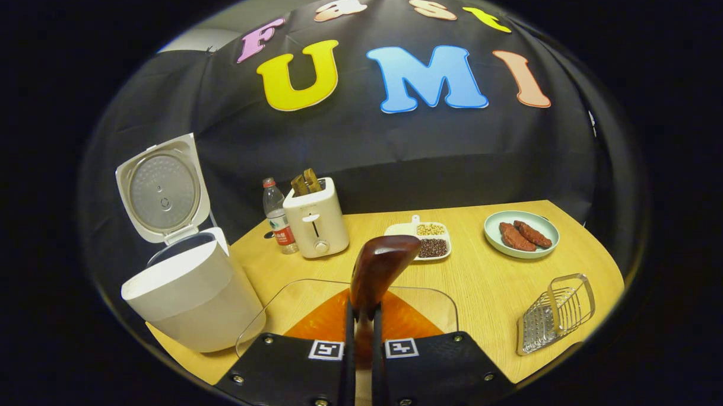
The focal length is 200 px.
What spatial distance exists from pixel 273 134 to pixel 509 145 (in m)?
0.802

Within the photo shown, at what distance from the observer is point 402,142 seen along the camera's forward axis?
0.540 meters

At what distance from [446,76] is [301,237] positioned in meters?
0.672

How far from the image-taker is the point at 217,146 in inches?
24.37

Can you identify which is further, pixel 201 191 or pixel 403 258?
pixel 201 191

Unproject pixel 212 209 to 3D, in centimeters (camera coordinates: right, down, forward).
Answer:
(-73.8, 3.0, 73.1)

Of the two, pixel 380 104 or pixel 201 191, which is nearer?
pixel 201 191

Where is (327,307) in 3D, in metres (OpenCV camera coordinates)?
(-0.022, 0.077, 0.106)

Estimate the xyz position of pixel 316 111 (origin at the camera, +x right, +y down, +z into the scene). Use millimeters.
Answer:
(-149, -344, 549)

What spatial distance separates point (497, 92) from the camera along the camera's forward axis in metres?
0.389

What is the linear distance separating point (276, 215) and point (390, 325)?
42.5 cm

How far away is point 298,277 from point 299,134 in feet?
1.654

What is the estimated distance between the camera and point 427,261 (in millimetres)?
368

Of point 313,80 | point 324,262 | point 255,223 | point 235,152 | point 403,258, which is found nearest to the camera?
point 403,258

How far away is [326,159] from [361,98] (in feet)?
0.840

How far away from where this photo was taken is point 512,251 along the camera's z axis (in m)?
0.287

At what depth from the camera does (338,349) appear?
0.191 feet

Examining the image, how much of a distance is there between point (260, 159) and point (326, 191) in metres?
0.393

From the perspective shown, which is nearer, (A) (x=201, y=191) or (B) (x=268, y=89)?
(A) (x=201, y=191)

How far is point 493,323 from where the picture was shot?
0.575 ft

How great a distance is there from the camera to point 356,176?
2.013ft

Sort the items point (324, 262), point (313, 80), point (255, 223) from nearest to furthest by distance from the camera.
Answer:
point (324, 262), point (313, 80), point (255, 223)

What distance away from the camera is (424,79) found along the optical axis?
0.445 meters
